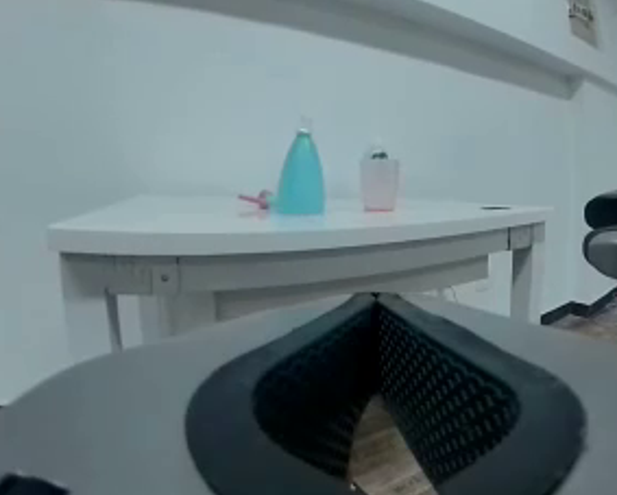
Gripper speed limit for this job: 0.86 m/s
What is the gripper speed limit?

The gripper speed limit is 0.86 m/s.

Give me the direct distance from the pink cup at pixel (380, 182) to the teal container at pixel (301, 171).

Around 151 mm.

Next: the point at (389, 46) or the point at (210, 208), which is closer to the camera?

The point at (210, 208), I think.

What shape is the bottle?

It is wide at the base and tapers to a narrow top.

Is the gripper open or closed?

Closed, with the tips together

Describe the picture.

A dark gripper points toward a white table holding a teal bottle, a pale pink cup and a small reddish item, with a plain white wall behind.

